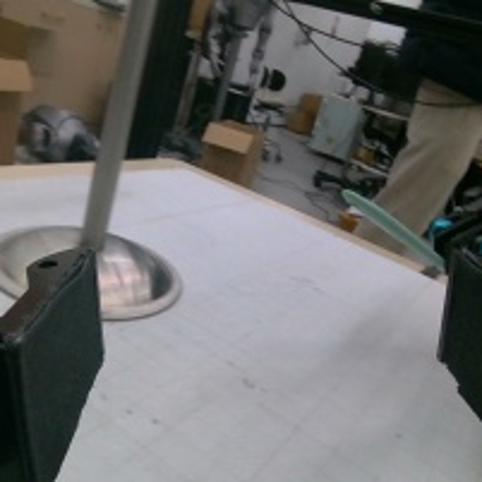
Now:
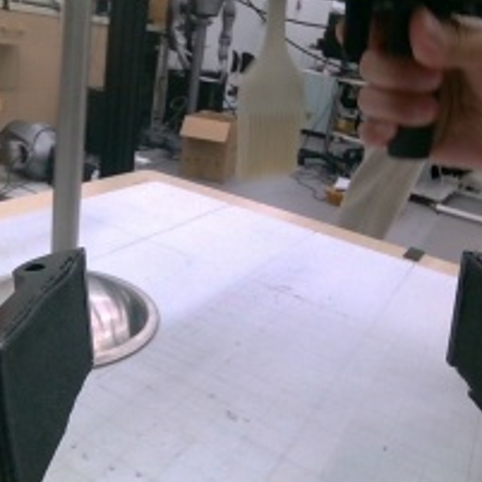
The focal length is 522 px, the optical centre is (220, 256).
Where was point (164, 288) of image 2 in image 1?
[188, 262]
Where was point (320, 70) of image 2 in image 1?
[347, 96]
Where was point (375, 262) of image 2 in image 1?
[393, 272]
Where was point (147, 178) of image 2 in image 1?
[174, 165]
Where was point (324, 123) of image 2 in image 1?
[345, 150]
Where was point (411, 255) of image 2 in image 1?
[428, 272]
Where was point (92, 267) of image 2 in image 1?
[118, 233]
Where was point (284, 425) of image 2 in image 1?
[299, 400]
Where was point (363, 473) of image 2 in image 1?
[375, 454]
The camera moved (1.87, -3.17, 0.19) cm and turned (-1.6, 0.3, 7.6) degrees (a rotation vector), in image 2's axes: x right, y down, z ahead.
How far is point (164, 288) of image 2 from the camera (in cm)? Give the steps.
In image 1: (188, 262)
Lens distortion: small
Without the rotation = (188, 262) rotated by (1.6, -0.3, -7.6) degrees = (185, 252)
Disparity in y = 252 - 288 = -36 px
Pixels from centre = 252 - 256 = -4 px
Depth = (focal length × move down - pixels from centre × move ahead) / disparity = (522 × (-3.17) - (-4) × 0.19) / (-36) = (-1654.74 - (-0.76)) / (-36) = -1653.98 / (-36) = 45.9 cm
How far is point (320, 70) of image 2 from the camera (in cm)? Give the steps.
In image 1: (347, 96)
Lens distortion: small
Without the rotation = (347, 96) rotated by (1.6, -0.3, -7.6) degrees = (322, 65)
Disparity in y = 65 - 70 = -5 px, too small to triangulate
Estimated depth ≈ 391.5 cm
